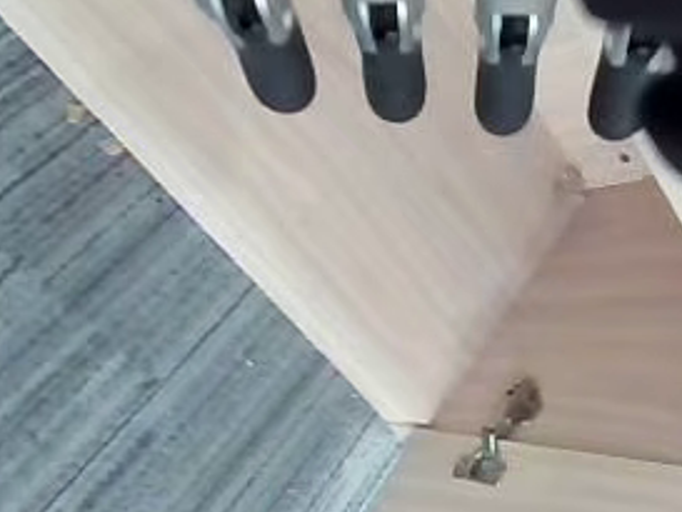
How far does the spot at pixel <590, 246> sit from the spot at pixel <43, 111>? (in cm) Leave out the unit.
47.7
How far does the spot at pixel <403, 330> sit from the spot at pixel <276, 440>? (in cm) Leave out the unit.
14.6
How far does the spot at pixel <450, 173> sit from the spot at pixel <655, 280>? (in cm) Leave out the unit.
22.0
Estimate the extra distance from the camera to the spot at pixel <403, 330> compared with the spot at pixel <665, 403>. (in cm) Leave out the unit.
16.7
Which is the closer of the two, the spot at pixel <450, 173> or the spot at pixel <43, 111>?
spot at pixel <43, 111>
